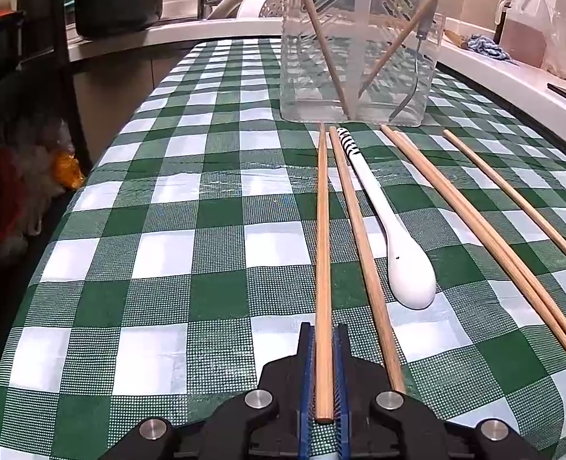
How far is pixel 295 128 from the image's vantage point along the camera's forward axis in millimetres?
284

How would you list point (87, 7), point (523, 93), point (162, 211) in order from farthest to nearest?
point (87, 7)
point (523, 93)
point (162, 211)

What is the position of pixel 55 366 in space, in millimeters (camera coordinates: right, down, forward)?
(-99, 55, 113)

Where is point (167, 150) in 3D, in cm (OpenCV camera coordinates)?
(-9.2, -6.2, 25.2)

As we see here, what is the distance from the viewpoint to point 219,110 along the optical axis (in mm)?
317

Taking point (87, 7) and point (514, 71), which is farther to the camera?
point (87, 7)

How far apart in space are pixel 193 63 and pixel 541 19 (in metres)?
0.854

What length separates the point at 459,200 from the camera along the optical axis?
20.1cm

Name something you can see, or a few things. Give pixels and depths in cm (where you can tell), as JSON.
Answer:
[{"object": "clear plastic container", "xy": [363, 43]}, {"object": "white ceramic spoon", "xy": [394, 230], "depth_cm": 16.7}, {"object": "green checked tablecloth", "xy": [147, 275], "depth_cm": 15.4}, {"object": "single chopstick", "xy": [365, 252], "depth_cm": 16.2}]

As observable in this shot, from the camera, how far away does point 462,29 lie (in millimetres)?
755

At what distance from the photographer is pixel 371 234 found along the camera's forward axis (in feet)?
0.586

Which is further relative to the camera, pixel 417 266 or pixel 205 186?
pixel 205 186

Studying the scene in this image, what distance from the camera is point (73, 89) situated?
676 mm

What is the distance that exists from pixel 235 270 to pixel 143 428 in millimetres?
97

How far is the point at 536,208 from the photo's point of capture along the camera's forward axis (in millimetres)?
205

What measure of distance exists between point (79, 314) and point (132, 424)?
0.061 meters

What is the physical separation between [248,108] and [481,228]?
0.241 m

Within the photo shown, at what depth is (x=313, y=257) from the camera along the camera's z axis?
16.5cm
